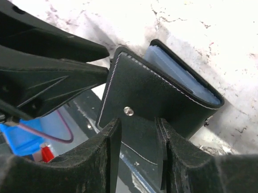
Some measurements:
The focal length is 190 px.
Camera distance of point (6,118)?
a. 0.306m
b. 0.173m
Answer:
b.
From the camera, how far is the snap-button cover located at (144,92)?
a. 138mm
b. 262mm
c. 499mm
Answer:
a.
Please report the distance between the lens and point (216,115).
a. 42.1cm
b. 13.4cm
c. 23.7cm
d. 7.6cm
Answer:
b.
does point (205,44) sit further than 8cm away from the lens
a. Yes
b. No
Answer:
a.
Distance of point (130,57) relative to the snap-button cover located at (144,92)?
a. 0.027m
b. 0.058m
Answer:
a.
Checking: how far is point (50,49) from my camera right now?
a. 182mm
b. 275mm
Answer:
a.
